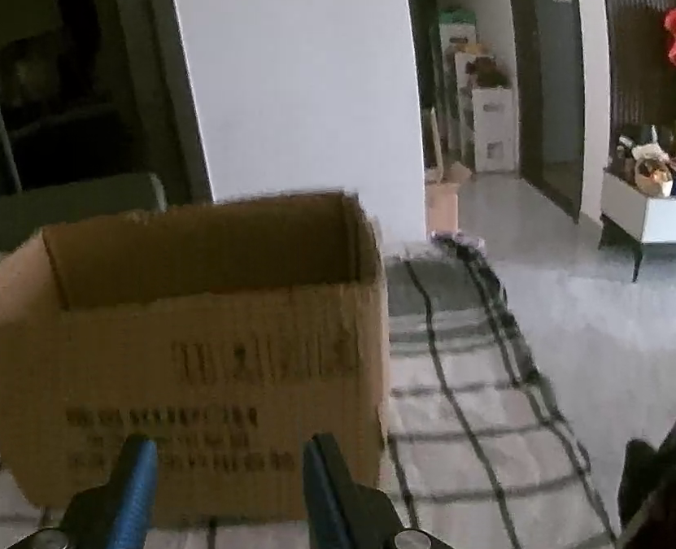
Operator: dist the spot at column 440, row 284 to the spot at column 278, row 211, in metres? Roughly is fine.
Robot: Best guess: 0.24 metres.
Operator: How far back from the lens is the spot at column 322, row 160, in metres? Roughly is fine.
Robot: It's about 1.34 metres away.
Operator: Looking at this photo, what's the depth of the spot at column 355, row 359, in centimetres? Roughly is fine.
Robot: It's 22 centimetres away.
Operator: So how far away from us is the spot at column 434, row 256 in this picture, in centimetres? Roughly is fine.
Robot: 55 centimetres or so.
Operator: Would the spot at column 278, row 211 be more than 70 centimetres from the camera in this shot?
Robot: No
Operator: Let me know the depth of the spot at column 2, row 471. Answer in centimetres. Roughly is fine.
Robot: Estimated at 30 centimetres.
